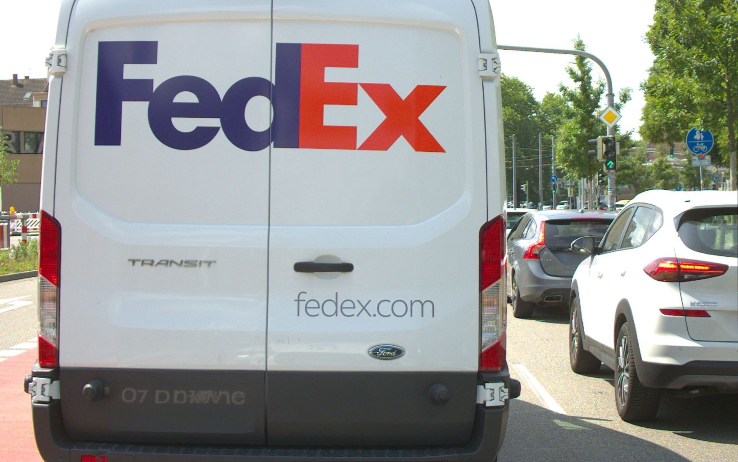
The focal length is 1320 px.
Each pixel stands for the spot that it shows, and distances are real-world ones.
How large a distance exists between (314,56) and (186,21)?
1.76ft

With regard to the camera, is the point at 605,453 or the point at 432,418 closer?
the point at 432,418

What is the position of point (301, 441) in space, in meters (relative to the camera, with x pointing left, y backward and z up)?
(0.26, -5.23, -0.85)

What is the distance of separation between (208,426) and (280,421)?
0.96 ft

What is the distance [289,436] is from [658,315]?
4250 mm

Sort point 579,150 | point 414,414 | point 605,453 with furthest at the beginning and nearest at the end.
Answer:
1. point 579,150
2. point 605,453
3. point 414,414

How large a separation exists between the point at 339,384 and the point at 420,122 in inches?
42.7

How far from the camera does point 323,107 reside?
5279 mm

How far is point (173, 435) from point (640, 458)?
379 cm

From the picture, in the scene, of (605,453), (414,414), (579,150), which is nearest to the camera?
(414,414)

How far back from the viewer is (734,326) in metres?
8.49

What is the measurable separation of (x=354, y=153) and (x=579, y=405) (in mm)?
5457

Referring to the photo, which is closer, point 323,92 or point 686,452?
point 323,92

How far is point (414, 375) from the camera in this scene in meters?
5.21

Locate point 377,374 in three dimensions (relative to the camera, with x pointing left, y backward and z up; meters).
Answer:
(-0.04, -5.19, -0.58)

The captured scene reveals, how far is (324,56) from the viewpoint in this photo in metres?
5.34

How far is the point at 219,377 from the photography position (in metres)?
5.22

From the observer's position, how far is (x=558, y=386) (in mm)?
11277

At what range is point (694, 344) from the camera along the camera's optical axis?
8.55 meters

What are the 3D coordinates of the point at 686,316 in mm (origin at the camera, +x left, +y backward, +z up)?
(-2107, -8666, -586)

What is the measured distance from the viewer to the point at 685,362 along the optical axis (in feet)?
28.1

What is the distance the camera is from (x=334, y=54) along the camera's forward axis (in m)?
5.28

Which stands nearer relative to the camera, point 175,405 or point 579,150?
point 175,405
